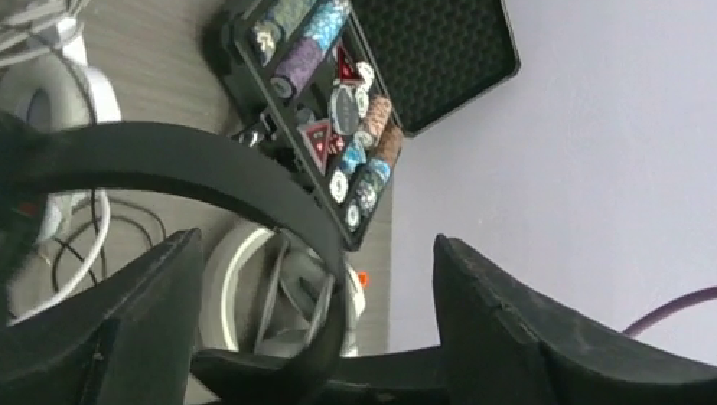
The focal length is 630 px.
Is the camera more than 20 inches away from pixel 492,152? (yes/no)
yes
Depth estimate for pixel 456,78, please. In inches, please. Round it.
35 inches
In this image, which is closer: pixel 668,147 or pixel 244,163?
pixel 244,163
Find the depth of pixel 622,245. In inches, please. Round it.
34 inches
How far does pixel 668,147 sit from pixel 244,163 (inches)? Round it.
32 inches
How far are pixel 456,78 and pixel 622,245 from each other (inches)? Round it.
13 inches
